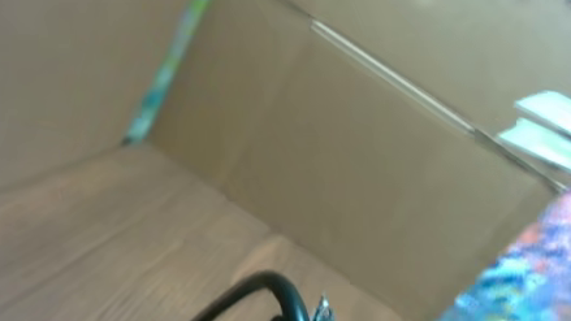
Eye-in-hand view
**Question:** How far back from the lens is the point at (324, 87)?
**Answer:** About 34.7 inches

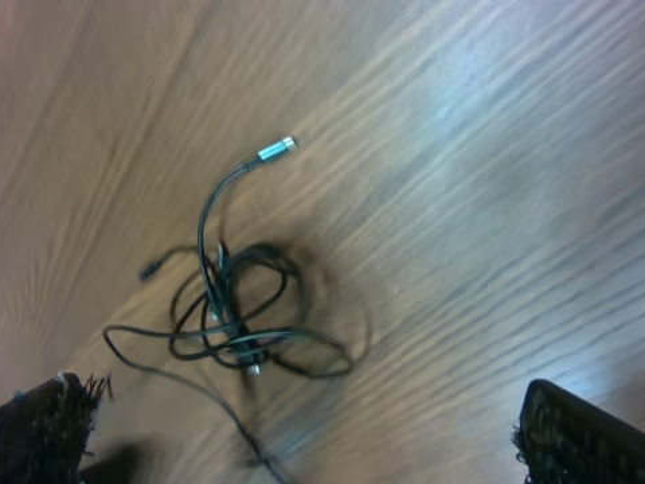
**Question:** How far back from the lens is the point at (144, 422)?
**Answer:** About 20.7 inches

